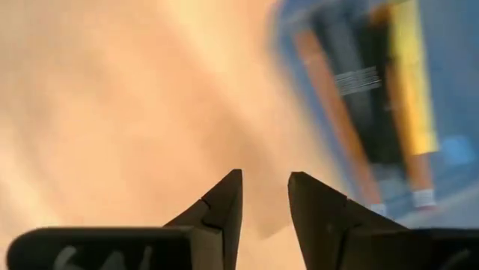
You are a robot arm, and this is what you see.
Shifting the orange pencil at pixel (328, 89) which way, right or left in the camera view, would widen the horizontal gap between it and the yellow marker at pixel (411, 82)? left
With image x growing to the right, if the target is the yellow marker at pixel (411, 82) and the gripper is at the orange pencil at pixel (328, 89), is the error (target x minus gripper x) negative or positive? positive
